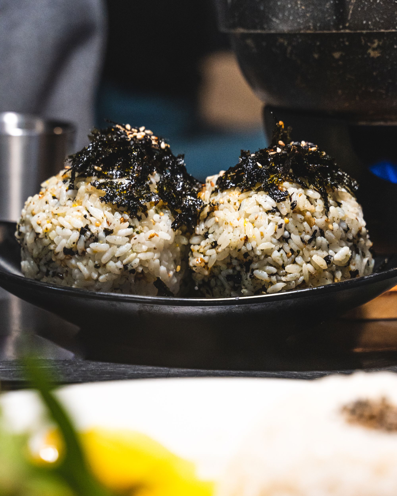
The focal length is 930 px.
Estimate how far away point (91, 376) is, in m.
0.347
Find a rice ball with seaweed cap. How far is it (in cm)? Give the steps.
Position in the image: (113, 218)
Opposite edges: (23, 269), (189, 175)
Size in the image = sqrt((189 - 23)^2 + (269 - 175)^2) = 191 px
Real size ≈ 7.8 cm
Depth = focal length * real size / size in the image = 930 * 7.8 / 191 = 38.0 cm
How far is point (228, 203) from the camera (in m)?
0.378
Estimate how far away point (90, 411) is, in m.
0.291
